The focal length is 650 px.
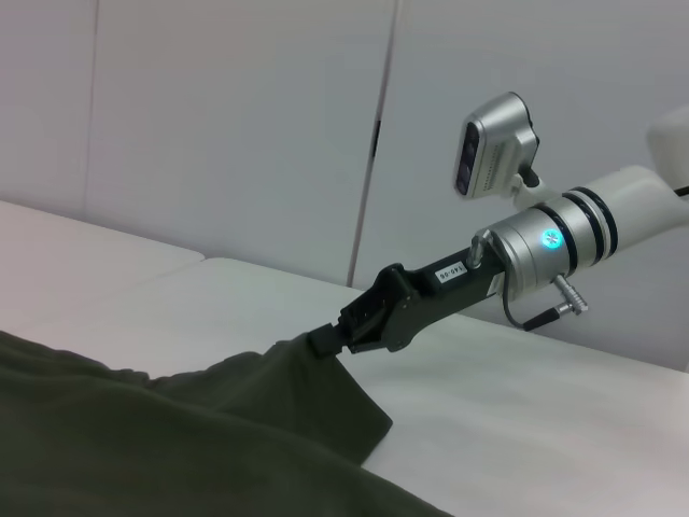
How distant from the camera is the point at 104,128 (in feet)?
2.841

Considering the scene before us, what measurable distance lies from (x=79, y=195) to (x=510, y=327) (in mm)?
594

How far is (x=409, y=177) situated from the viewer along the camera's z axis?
2.501 feet

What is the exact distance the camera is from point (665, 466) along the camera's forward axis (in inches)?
18.92

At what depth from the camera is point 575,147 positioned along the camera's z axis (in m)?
0.701

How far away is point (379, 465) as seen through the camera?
0.420 m

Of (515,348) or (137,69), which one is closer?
(515,348)

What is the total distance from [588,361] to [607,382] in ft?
0.172

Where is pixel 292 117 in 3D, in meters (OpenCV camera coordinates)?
(-0.054, -0.174, 0.788)

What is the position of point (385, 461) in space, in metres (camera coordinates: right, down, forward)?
(0.032, 0.129, 0.427)

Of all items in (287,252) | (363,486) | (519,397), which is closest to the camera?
(363,486)

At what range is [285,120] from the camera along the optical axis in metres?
0.791

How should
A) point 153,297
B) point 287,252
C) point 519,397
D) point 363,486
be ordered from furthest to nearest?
point 287,252
point 153,297
point 519,397
point 363,486

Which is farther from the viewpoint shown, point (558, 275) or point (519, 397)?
point (519, 397)

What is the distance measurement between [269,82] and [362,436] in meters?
0.488

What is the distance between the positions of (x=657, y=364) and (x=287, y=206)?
45.7cm

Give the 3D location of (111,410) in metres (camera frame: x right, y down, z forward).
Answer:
(-0.141, 0.093, 0.414)

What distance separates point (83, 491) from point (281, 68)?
561 millimetres

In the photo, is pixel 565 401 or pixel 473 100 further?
pixel 473 100

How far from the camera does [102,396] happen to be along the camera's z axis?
425 mm

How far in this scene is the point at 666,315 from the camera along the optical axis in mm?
707

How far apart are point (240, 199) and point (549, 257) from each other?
46.9 cm

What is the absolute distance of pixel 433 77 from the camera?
2.392 feet
